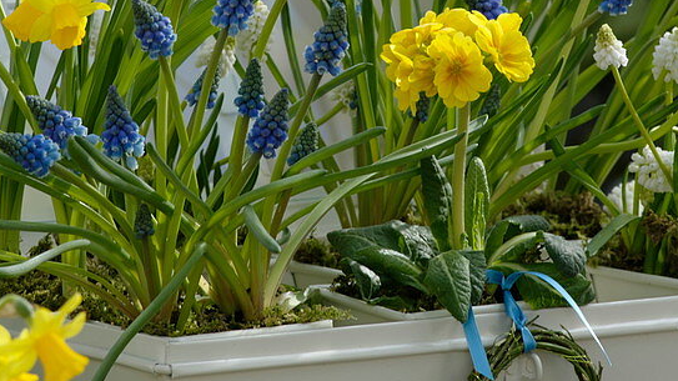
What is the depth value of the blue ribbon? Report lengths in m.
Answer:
1.33m
